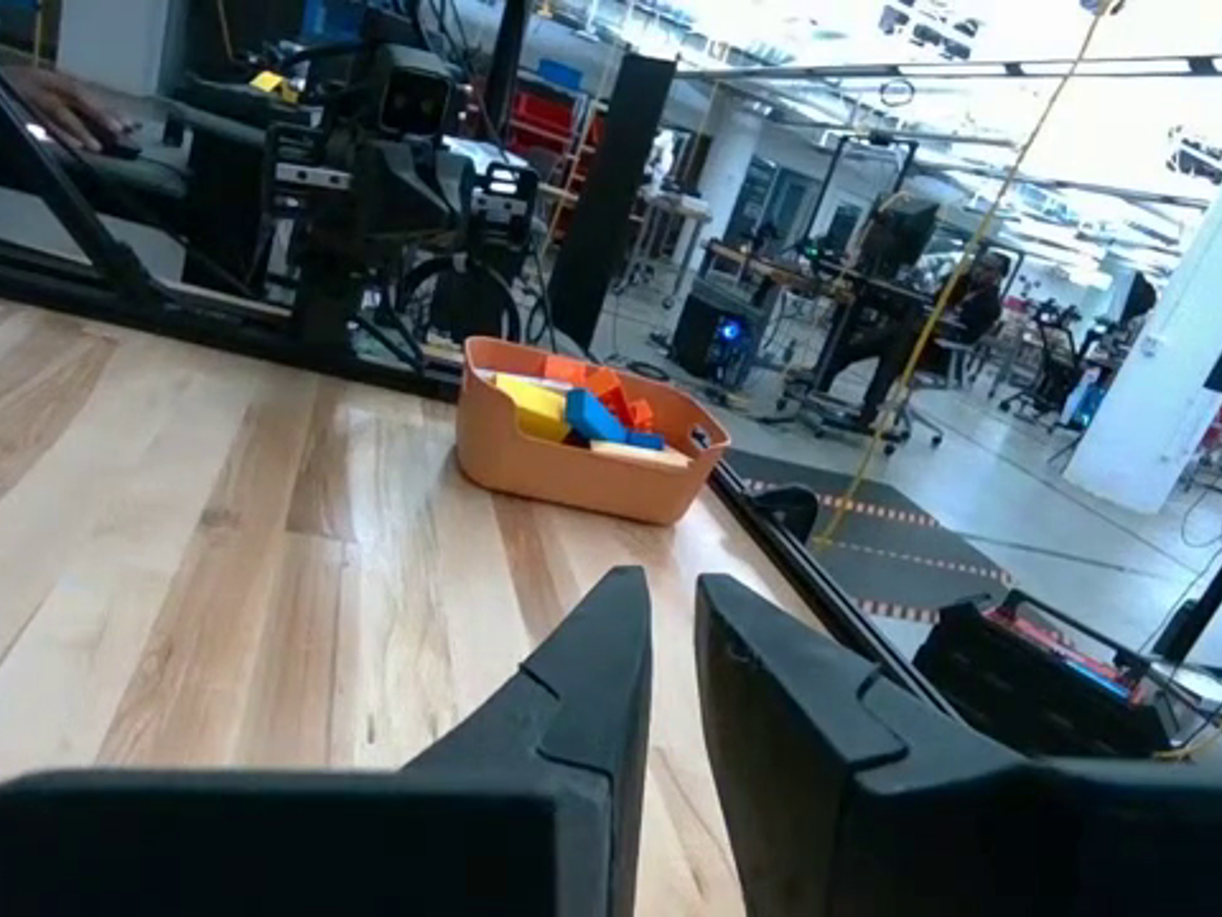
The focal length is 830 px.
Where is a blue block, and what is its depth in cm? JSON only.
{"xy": [596, 424], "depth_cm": 60.3}
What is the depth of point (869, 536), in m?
3.668
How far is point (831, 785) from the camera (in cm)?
6.4
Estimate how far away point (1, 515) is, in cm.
38.4
